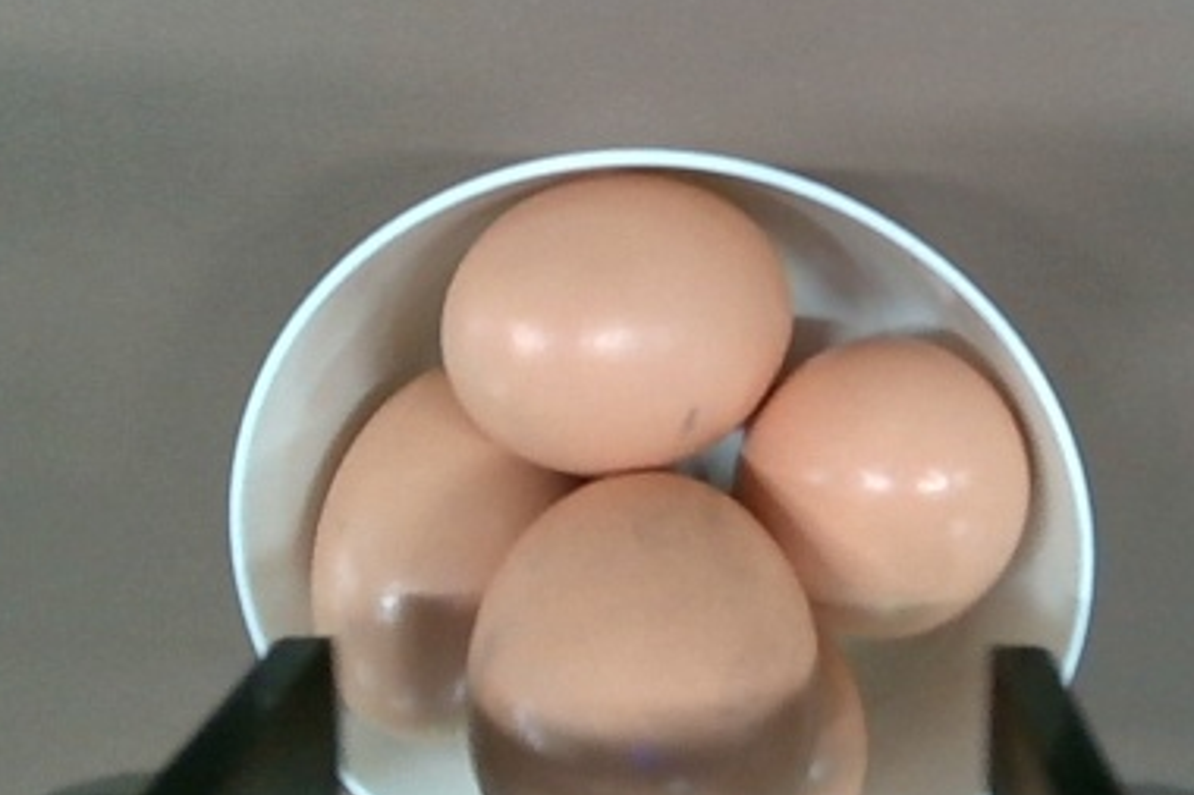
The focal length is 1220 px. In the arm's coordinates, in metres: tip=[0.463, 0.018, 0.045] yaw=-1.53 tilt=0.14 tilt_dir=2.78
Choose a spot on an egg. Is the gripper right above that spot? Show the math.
Egg: at (614, 325)
Where the gripper would land: (672, 680)
Error right in the picture ≈ -0.006 m
Error up in the picture ≈ 0.050 m
Picture right, in the arm's axes = (cos(yaw), sin(yaw)) = (cos(-1.53), sin(-1.53)) = (0.041, -0.999)
Picture up, in the arm's axes = (-sin(yaw), cos(yaw)) = (0.999, 0.041)
Move = error right · picture right + error up · picture up = -0.006 · (0.041, -0.999) + 0.050 · (0.999, 0.041) = (0.050, 0.008) m
Goal = tip + move = (0.463, 0.018) + (0.050, 0.008) = (0.513, 0.026) m
Length of the move = √(0.050² + 0.008²) = 0.051 m
Lined up (within 0.02 m)? 0.051 ≥ 0.02, so no
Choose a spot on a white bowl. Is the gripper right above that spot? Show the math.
White bowl: at (865, 278)
Where the gripper would land: (672, 680)
Error right in the picture ≈ 0.026 m
Error up in the picture ≈ 0.049 m
Picture right, in the arm's axes = (cos(yaw), sin(yaw)) = (cos(-1.53), sin(-1.53)) = (0.041, -0.999)
Picture up, in the arm's axes = (-sin(yaw), cos(yaw)) = (0.999, 0.041)
Move = error right · picture right + error up · picture up = 0.026 · (0.041, -0.999) + 0.049 · (0.999, 0.041) = (0.050, -0.024) m
Goal = tip + move = (0.463, 0.018) + (0.050, -0.024) = (0.513, -0.006) m
Length of the move = √(0.050² + (-0.024)²) = 0.055 m
Lined up (within 0.02 m)? 0.055 ≥ 0.02, so no
